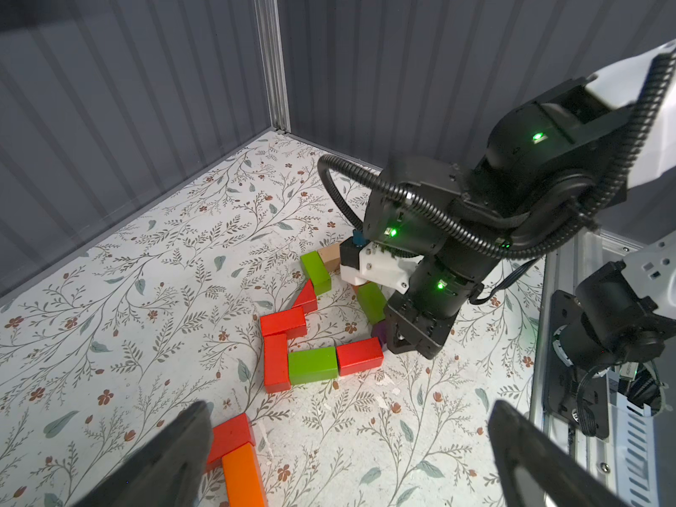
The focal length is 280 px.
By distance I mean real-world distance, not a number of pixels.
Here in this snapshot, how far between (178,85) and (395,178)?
56.9 cm

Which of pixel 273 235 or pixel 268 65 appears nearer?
pixel 273 235

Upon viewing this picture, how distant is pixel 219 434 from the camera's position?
1.010 ft

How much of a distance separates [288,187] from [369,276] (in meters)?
0.370

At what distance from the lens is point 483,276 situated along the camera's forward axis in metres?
0.250

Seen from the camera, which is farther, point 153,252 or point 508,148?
point 153,252

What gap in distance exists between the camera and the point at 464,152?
0.612 metres

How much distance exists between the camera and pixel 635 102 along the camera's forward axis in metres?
0.157

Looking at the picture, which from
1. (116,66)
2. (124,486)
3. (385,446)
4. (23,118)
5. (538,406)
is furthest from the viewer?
(116,66)

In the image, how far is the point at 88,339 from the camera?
40.2 cm

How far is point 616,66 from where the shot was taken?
17.9 cm

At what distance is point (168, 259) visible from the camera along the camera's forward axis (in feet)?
1.610

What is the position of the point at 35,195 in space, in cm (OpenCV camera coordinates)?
(-46.1, -8.3, 45.2)

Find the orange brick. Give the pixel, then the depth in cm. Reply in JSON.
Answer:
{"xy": [246, 478], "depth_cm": 28.3}

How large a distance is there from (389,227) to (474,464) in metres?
0.285

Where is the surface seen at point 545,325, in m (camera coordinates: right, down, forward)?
(0.322, 0.105, 0.426)

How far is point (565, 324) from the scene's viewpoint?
417mm

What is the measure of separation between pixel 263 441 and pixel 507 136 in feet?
1.224
